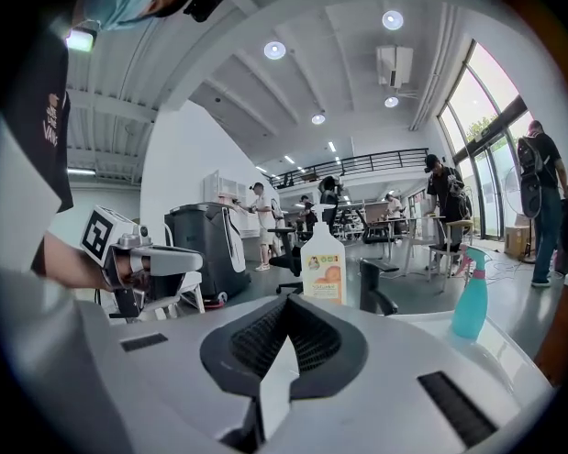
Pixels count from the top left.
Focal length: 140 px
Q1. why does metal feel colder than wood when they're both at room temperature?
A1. metal conducts heat away from your skin faster than wood does.

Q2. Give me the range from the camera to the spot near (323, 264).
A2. Around 0.29 metres.

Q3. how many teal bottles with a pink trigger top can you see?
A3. there's just one, over on the right.

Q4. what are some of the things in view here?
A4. there's a white bottle with an orange and white label, a spray bottle, a big dark bin-like container, some chairs, several people and a black and white marker cube.

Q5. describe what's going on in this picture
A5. a fisheye view past a dark gripper shows bottles on a pale surface in a big bright room, with people standing around and working in the background.

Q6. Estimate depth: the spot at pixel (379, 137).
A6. Looks like 4.72 metres.

